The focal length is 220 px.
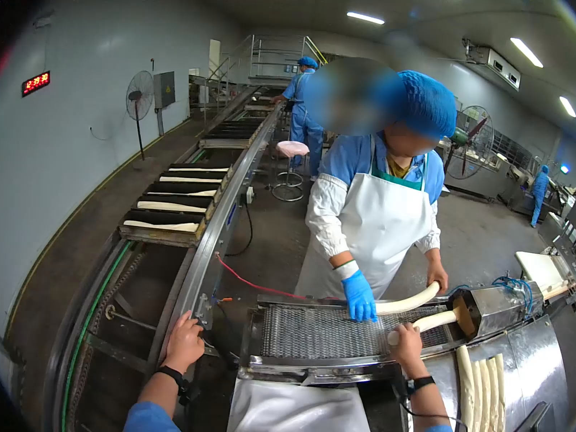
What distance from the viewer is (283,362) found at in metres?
0.49

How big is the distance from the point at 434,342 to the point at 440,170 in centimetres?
58.9

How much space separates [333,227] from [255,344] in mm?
479

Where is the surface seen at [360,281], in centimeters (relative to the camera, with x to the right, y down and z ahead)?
(20.9, 18.9, 59.6)

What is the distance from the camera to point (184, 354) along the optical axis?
411mm

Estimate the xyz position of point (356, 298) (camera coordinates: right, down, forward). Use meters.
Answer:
(0.190, 0.230, 0.568)

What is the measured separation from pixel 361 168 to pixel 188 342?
651 mm

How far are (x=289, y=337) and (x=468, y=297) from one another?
638 mm

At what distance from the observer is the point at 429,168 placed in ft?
1.96

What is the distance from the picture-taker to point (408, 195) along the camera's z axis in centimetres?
58.5

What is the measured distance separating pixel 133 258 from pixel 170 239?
1.130 ft

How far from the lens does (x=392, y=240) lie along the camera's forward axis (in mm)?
630

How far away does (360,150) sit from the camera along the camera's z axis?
579mm

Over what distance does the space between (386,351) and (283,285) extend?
1302 millimetres

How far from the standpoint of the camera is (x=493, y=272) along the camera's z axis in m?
1.68

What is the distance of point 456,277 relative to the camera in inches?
70.13

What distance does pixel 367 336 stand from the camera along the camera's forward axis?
555 mm

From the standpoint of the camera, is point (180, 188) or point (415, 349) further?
point (180, 188)

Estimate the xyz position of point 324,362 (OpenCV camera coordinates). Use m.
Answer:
(0.092, 0.390, 0.492)
